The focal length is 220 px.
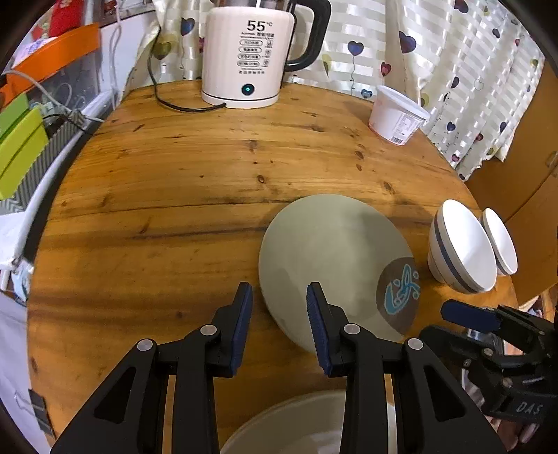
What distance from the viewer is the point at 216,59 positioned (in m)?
0.23

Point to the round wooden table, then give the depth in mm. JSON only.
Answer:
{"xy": [174, 196], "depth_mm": 192}

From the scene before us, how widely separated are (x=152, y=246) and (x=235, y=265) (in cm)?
7.5

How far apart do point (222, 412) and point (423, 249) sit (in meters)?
0.26

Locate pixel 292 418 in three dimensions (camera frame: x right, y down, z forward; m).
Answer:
(0.009, 0.113, 0.096)

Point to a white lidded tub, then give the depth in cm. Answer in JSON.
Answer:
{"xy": [398, 119], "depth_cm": 29.6}

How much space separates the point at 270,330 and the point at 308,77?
0.53 meters

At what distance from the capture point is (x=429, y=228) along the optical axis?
238mm

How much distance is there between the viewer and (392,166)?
29.7 cm

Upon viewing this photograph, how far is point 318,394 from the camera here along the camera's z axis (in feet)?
0.36

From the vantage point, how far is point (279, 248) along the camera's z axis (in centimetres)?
16.5

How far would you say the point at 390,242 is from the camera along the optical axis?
0.19 meters

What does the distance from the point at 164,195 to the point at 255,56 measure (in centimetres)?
23.7

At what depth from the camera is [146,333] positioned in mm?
125

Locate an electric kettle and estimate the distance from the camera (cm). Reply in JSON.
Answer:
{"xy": [244, 59], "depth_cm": 23.3}

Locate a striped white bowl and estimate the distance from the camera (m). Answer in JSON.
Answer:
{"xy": [460, 244], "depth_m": 0.152}

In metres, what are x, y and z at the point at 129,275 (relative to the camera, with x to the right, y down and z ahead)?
(-0.122, 0.033, 0.144)

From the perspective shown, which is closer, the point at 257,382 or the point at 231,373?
the point at 231,373

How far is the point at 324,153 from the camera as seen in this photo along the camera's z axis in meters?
0.27

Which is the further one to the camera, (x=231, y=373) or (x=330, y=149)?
(x=330, y=149)

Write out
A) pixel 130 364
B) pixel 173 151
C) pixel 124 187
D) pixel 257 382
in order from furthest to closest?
pixel 173 151, pixel 124 187, pixel 257 382, pixel 130 364
